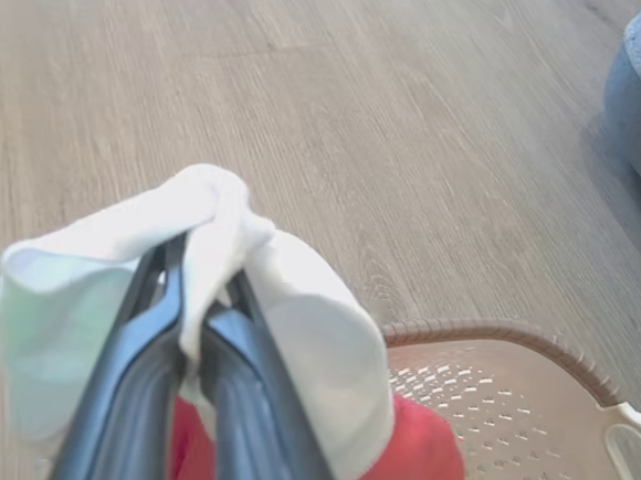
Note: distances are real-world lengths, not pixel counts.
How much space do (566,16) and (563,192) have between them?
12.29 inches

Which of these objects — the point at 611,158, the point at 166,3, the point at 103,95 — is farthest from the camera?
the point at 611,158

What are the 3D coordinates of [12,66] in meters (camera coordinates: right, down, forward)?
(-0.301, -0.169, 0.470)

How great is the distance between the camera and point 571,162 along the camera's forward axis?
2.071 feet

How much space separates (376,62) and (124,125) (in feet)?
0.979

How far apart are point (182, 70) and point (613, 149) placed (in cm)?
48.4

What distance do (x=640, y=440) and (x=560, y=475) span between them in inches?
2.13

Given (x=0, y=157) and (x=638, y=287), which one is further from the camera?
(x=638, y=287)

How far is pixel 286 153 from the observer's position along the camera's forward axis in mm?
523

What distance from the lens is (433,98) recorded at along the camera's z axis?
24.30 inches

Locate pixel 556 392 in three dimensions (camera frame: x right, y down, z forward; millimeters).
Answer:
(122, 80, 330)

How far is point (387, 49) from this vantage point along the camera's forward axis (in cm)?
63.6

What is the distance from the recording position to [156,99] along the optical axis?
1.659ft

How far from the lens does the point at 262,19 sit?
60.0cm

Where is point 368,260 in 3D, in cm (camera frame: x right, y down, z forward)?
(3.9, 1.7, 49.8)

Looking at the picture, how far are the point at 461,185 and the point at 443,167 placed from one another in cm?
2.5

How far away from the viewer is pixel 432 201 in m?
0.550

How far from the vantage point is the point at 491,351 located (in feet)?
1.047

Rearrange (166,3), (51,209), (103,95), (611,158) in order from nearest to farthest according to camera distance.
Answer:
(51,209) < (103,95) < (166,3) < (611,158)

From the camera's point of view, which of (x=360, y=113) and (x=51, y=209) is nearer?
(x=51, y=209)

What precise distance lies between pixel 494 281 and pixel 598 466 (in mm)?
217

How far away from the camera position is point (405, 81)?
24.35 inches
